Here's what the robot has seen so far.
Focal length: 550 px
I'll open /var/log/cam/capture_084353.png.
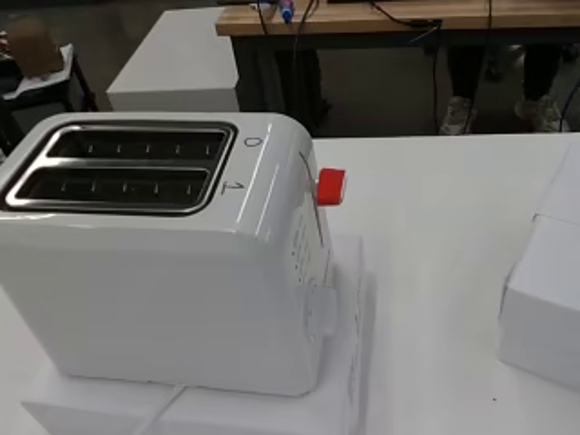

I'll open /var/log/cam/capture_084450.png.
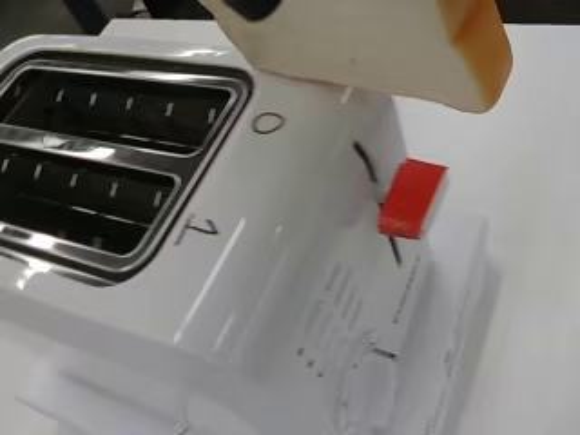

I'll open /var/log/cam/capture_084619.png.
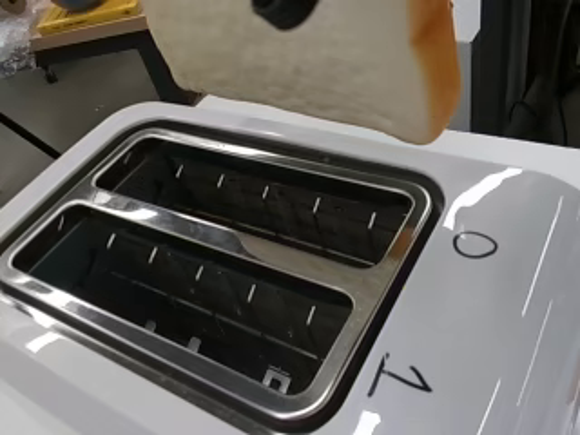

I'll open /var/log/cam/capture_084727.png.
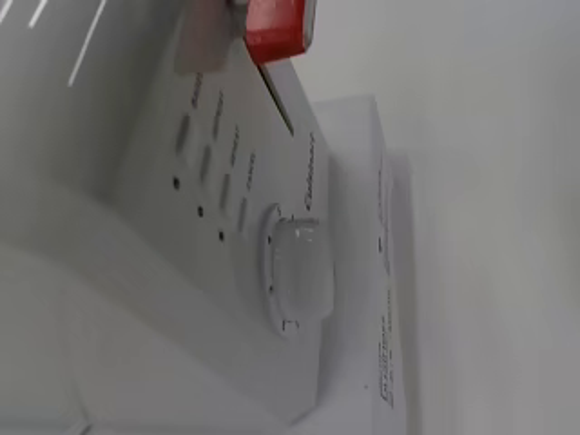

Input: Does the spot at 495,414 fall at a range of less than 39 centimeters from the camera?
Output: yes
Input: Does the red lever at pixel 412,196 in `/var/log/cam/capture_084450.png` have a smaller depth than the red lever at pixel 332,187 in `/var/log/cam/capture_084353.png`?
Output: yes
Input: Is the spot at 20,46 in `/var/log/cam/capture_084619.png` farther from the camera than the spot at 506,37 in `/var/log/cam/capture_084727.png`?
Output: yes
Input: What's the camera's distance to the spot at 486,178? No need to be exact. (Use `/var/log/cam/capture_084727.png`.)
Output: 34 centimeters
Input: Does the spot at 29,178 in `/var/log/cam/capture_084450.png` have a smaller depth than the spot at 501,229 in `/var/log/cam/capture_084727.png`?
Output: yes
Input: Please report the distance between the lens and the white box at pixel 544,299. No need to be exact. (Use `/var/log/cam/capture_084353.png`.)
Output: 43 centimeters
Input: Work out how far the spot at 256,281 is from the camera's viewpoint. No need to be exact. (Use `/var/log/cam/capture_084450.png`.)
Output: 19 centimeters
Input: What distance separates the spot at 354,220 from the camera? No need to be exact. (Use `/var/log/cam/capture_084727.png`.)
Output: 28 centimeters
